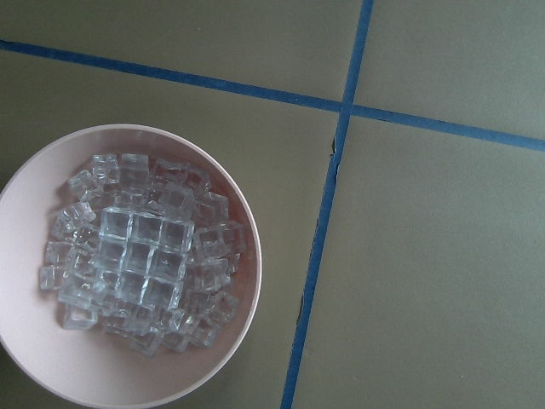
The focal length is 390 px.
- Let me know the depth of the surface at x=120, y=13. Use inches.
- approx. 14.9 inches
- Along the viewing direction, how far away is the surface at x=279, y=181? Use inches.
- approx. 14.5 inches
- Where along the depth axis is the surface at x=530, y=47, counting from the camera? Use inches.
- approx. 14.3 inches
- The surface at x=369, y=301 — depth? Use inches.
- approx. 14.3 inches
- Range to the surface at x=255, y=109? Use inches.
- approx. 14.6 inches
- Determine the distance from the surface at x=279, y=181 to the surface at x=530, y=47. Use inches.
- approx. 10.4 inches
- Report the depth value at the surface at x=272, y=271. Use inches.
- approx. 14.5 inches
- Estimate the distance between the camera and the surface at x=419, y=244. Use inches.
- approx. 14.3 inches
